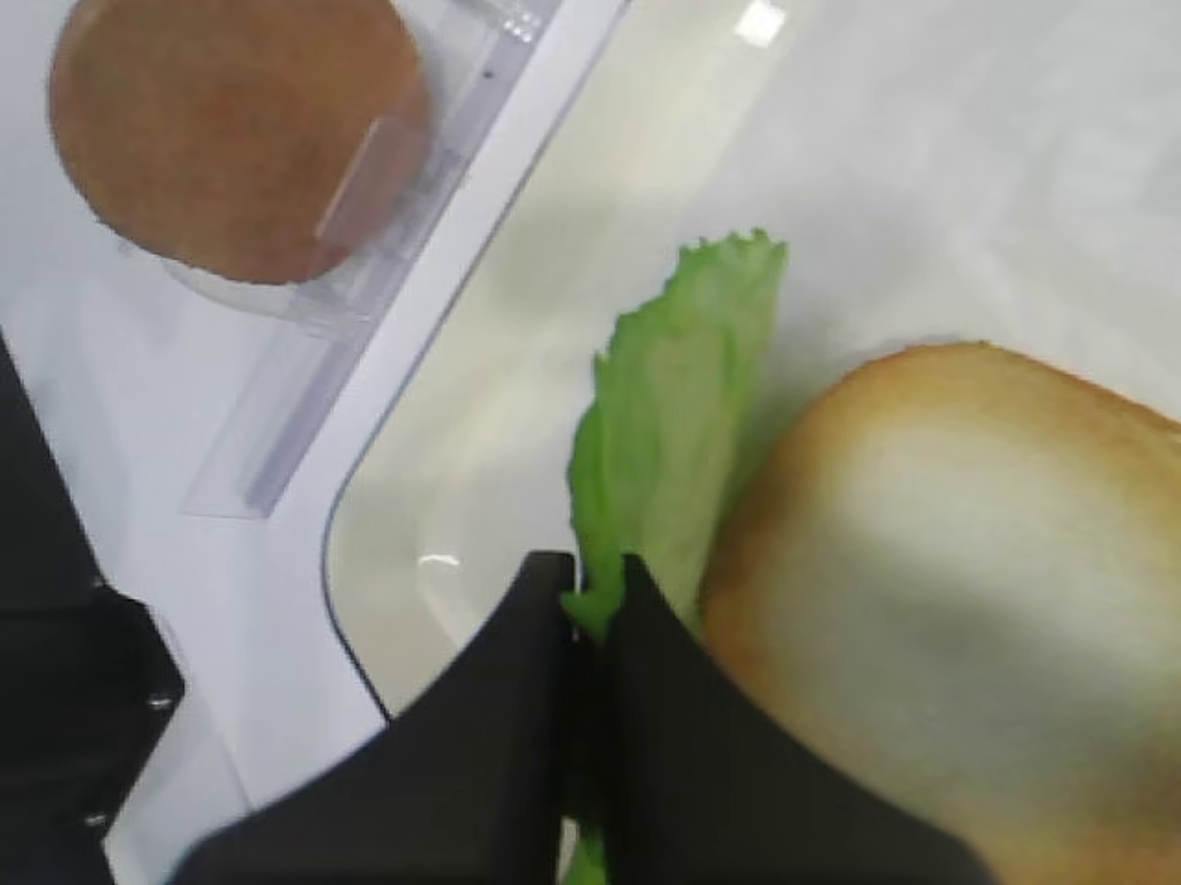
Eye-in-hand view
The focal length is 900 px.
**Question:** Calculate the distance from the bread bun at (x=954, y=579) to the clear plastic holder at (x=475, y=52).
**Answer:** Close to 204 millimetres.

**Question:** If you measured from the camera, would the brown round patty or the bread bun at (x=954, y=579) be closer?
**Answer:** It's the bread bun.

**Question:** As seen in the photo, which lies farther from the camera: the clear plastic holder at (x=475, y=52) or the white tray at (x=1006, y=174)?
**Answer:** The clear plastic holder is the more distant one.

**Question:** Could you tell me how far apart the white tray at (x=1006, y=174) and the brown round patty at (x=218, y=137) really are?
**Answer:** About 189 millimetres.

